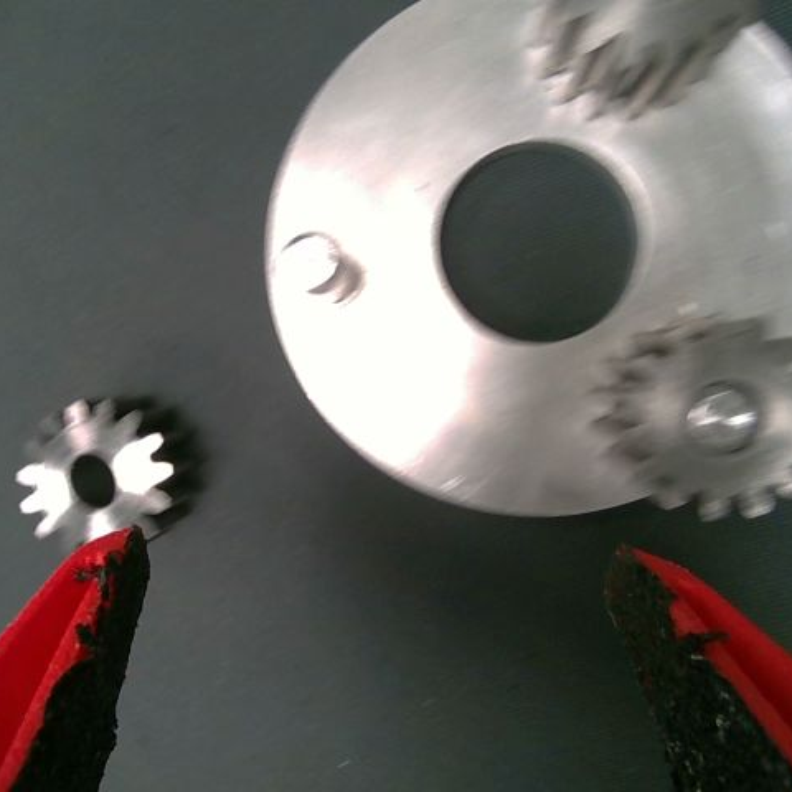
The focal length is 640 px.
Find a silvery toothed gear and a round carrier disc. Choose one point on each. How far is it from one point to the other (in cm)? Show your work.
Silvery toothed gear: pixel (94, 474), depth ~ 16.9 cm
Round carrier disc: pixel (479, 416), depth ~ 16.0 cm
Difference across the image ~ 10.0 cm
Depth difference = 16.9 - 16.0 = 0.9 cm
Distance = sqrt(difference across the image**2 + depth difference**2) = sqrt(10.0**2 + 0.9**2) = 10.0 cm
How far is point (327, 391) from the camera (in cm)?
16.7
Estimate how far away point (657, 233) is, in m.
0.151
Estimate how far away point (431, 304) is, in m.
0.160
